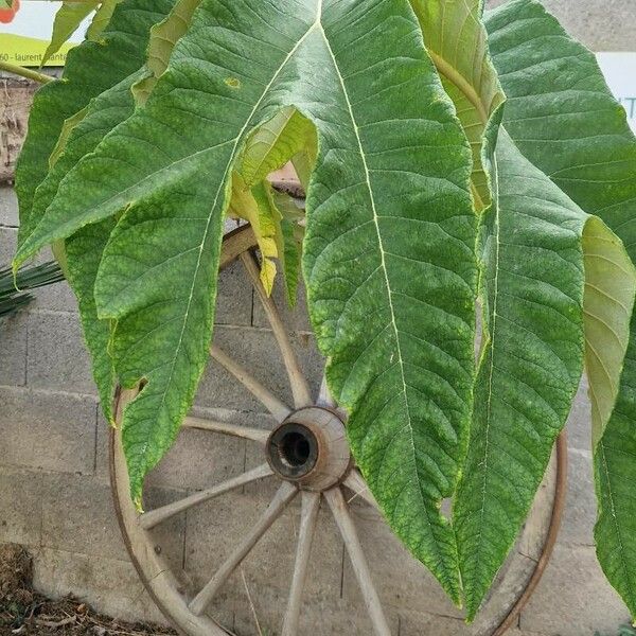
- how wide the wagon wheel hub at column 310, row 448 is? Give it in m. Leave out the unit.
= 0.21
- Give an estimate of the overall length of the leaf midrib at column 382, row 263. Give it in m. Leave out the unit.
= 0.60
- The wagon wheel hub at column 310, row 448 or the leaf midrib at column 382, row 263, farther from camera?
= wagon wheel hub
